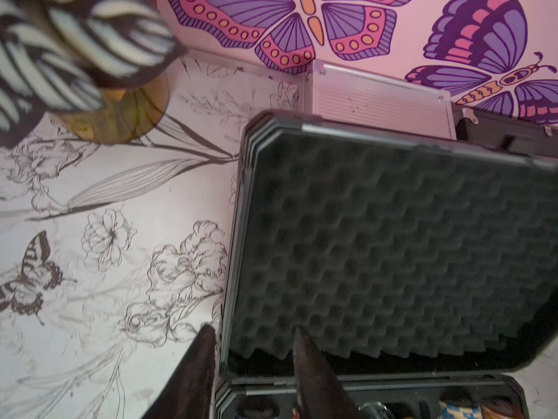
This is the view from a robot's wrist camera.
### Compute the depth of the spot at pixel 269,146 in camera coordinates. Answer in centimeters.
13.3 centimeters

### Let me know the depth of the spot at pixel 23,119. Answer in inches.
4.5 inches

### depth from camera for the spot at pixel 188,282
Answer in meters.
0.261 meters

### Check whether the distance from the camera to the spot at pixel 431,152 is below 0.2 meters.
Yes

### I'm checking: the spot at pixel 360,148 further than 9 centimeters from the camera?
Yes

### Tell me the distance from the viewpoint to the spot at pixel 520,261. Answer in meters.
0.248 meters

